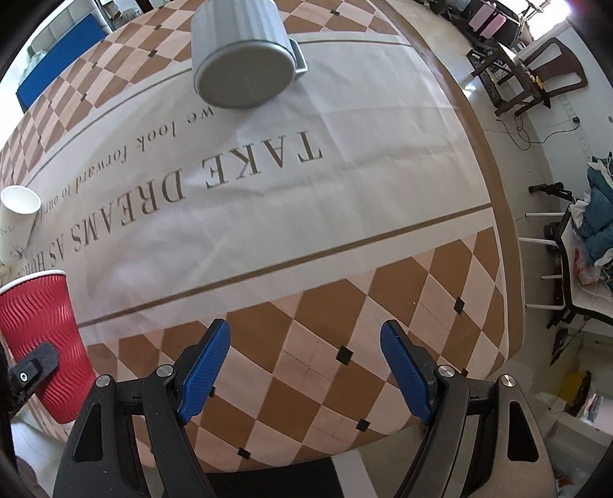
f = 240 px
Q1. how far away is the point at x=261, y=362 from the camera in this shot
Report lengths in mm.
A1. 178

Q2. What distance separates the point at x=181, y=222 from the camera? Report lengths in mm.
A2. 172

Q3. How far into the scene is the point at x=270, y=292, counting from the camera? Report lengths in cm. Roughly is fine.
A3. 18

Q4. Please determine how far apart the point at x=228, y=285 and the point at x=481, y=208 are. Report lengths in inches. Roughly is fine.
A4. 10

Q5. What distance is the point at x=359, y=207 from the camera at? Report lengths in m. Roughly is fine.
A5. 0.18

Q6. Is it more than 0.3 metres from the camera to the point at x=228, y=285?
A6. No.

